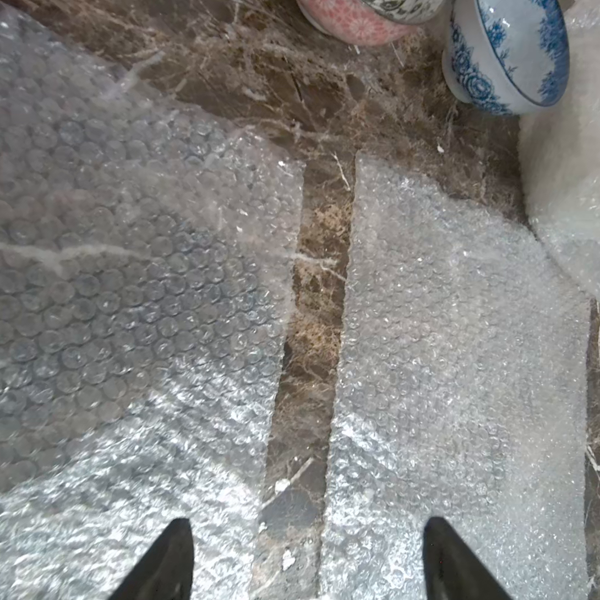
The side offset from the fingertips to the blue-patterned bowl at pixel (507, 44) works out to 17.1 cm to the right.
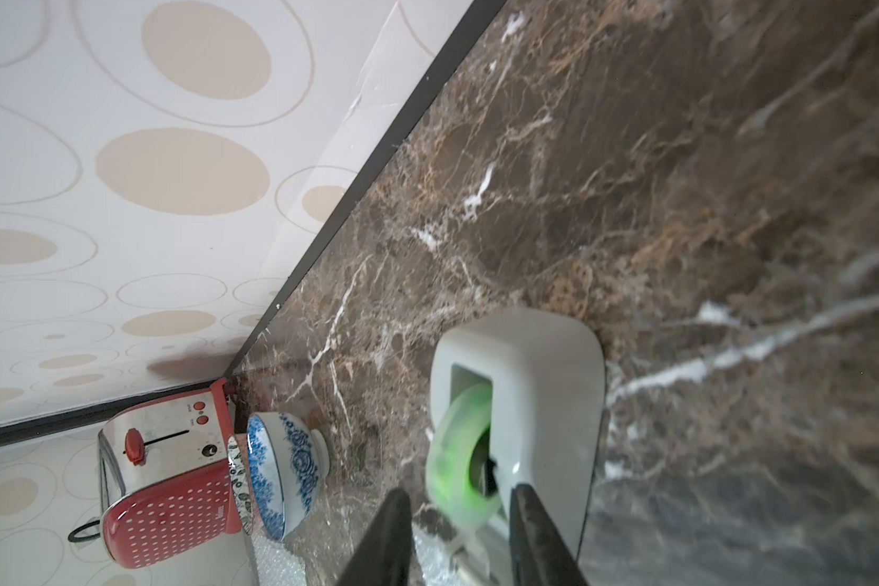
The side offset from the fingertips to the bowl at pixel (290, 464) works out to 15.5 cm to the left.
